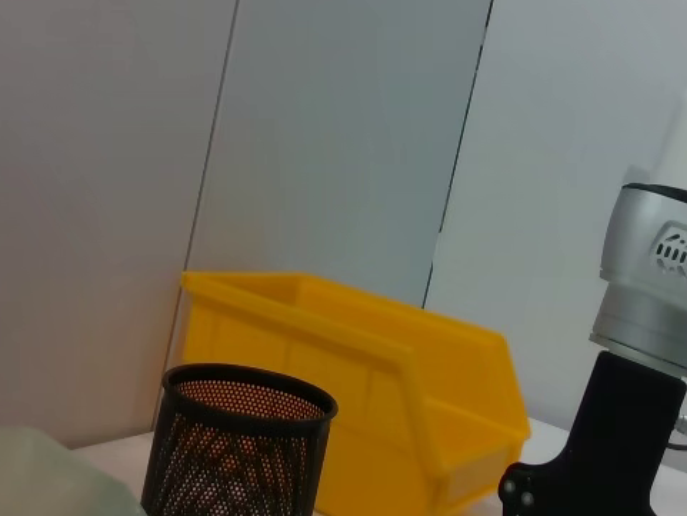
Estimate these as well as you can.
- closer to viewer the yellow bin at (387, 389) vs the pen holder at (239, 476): The pen holder
